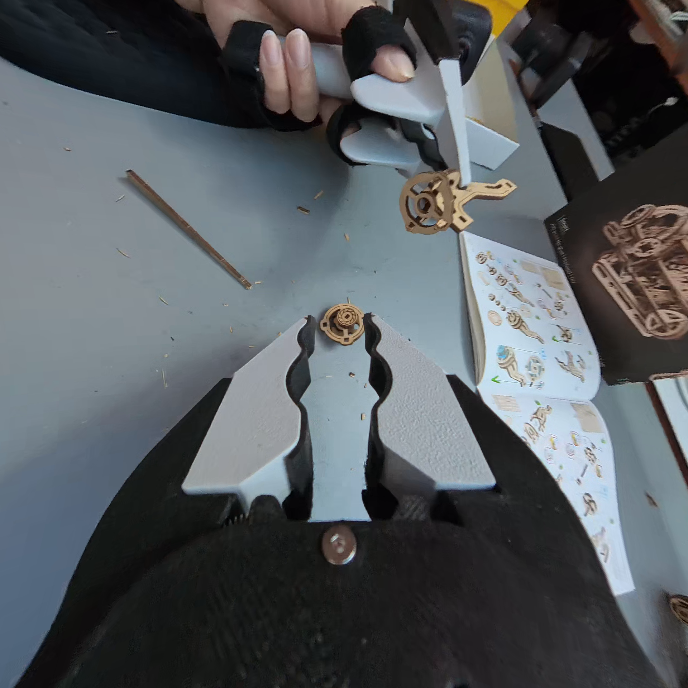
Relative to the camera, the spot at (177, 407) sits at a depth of 0.154 m.
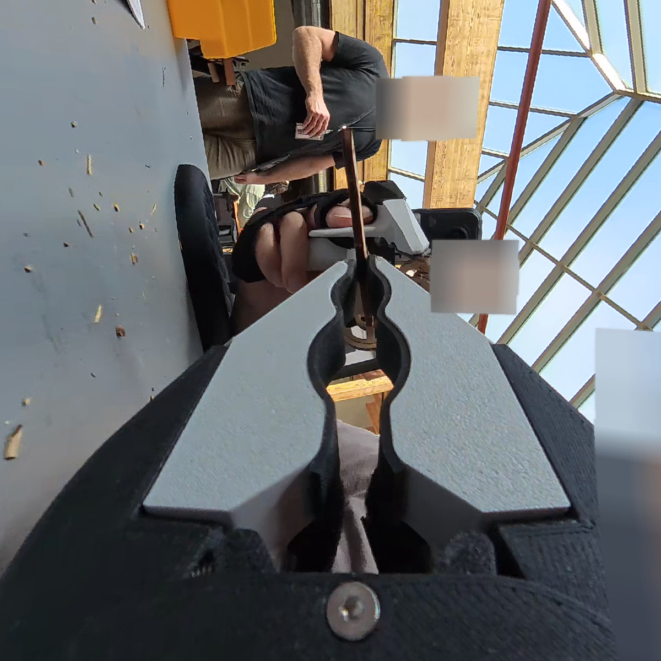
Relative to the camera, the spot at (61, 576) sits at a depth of 0.063 m.
